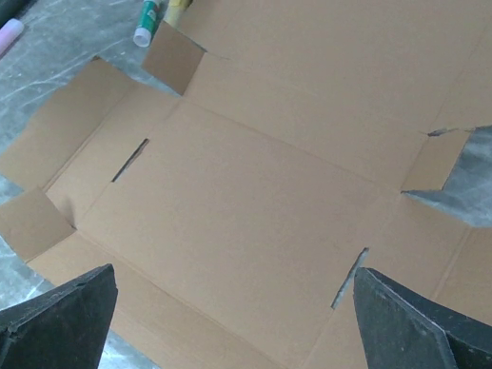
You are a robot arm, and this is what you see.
Operator: Under 200 mm from my fingertips to the cardboard at pixel (224, 187)?
Robot: no
